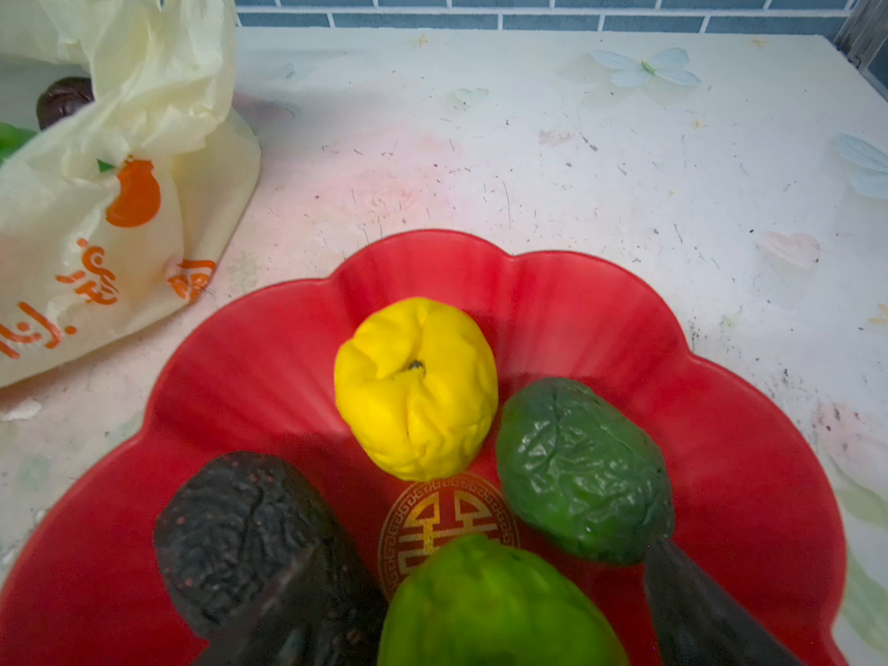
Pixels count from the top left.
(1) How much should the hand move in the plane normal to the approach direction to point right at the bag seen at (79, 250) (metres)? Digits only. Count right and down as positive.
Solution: [-0.189, -0.043]
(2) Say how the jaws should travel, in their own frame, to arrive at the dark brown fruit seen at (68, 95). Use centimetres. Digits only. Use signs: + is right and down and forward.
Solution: [-29.2, -11.3, 25.9]
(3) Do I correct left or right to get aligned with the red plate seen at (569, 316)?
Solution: right
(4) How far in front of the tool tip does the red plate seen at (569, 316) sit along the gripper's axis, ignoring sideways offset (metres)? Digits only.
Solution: 0.106
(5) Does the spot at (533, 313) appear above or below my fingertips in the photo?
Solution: Above.
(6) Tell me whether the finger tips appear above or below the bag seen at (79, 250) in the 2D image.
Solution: Below.
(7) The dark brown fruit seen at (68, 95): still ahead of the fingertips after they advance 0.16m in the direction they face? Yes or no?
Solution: Yes.
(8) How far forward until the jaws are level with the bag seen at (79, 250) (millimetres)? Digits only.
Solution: 120
